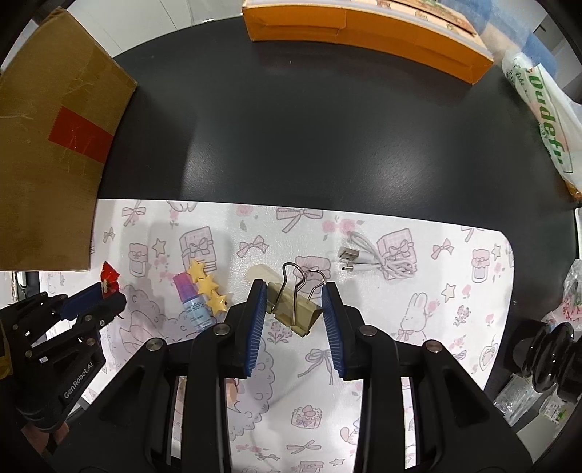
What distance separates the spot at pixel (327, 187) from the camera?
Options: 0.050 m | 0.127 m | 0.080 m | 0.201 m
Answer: 0.201 m
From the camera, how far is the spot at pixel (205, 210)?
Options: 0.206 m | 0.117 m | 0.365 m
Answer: 0.206 m
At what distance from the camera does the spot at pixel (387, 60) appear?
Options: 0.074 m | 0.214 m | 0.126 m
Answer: 0.214 m
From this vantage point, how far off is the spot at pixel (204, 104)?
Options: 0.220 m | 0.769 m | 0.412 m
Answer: 0.220 m
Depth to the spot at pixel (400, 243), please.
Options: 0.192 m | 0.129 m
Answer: 0.192 m
